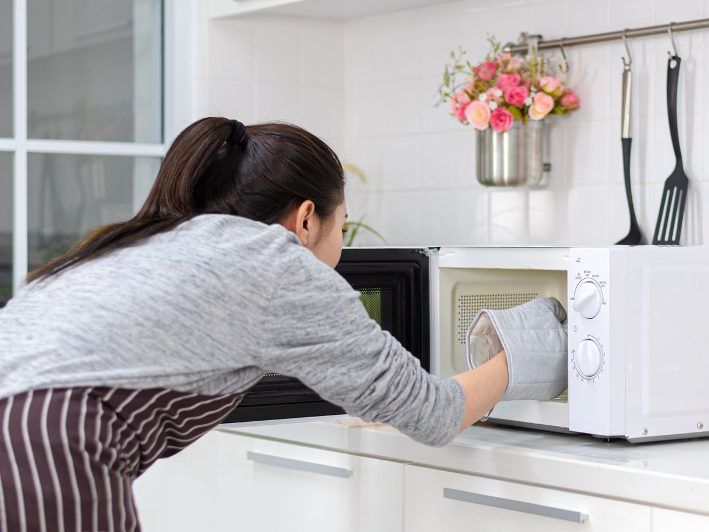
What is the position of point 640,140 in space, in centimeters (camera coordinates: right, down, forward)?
(52, -23, 202)

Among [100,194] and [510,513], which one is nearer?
[510,513]

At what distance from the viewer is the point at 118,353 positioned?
1102mm

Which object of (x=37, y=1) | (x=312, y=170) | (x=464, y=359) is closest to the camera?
(x=312, y=170)

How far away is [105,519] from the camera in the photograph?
42.7 inches

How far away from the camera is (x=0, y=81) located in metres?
2.35

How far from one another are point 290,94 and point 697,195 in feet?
3.37

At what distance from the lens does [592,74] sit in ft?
6.91

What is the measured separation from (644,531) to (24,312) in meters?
0.76

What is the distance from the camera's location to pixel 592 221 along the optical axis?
210 centimetres

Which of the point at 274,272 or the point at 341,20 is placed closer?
the point at 274,272

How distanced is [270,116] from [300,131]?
1.18 metres

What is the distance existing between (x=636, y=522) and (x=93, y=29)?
1639 mm

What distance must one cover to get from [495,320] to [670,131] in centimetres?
65

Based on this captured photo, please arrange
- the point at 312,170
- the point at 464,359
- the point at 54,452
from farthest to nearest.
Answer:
the point at 464,359, the point at 312,170, the point at 54,452

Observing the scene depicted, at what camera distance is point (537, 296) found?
69.3 inches

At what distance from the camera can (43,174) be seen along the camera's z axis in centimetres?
238

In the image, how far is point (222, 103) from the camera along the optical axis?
2.50 meters

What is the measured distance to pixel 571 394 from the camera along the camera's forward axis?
59.8 inches

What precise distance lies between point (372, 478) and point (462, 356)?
0.25 meters

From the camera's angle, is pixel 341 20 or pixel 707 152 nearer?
pixel 707 152

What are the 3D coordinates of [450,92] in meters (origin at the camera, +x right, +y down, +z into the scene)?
(0.20, -0.37, 2.39)

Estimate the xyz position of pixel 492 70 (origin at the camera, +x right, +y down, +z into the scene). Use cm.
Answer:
(26, -38, 216)
